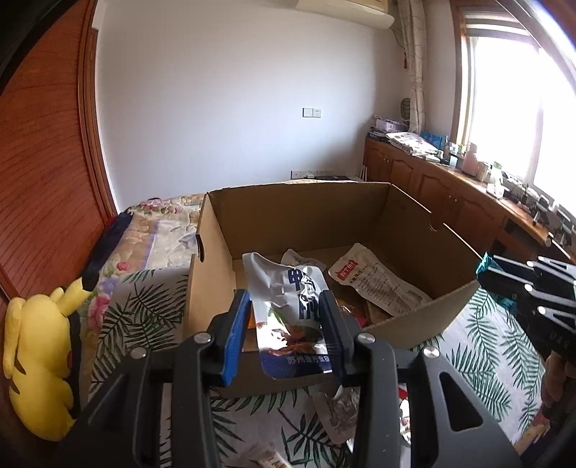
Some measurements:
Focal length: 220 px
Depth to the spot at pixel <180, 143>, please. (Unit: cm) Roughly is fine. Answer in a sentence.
The estimated depth of the spot at pixel <180, 143> from the camera is 158cm.
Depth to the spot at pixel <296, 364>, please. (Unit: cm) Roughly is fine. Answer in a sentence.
The estimated depth of the spot at pixel <296, 364> from the camera is 9cm.
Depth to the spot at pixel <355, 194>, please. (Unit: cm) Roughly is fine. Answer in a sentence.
The estimated depth of the spot at pixel <355, 194> from the camera is 34cm.
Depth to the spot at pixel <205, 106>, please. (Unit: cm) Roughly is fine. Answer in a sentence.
The estimated depth of the spot at pixel <205, 106> from the camera is 146cm.
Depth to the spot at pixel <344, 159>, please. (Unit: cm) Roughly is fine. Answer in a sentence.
The estimated depth of the spot at pixel <344, 159> from the camera is 203cm.
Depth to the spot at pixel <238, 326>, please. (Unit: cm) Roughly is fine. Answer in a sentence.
The estimated depth of the spot at pixel <238, 326> from the camera is 9cm.
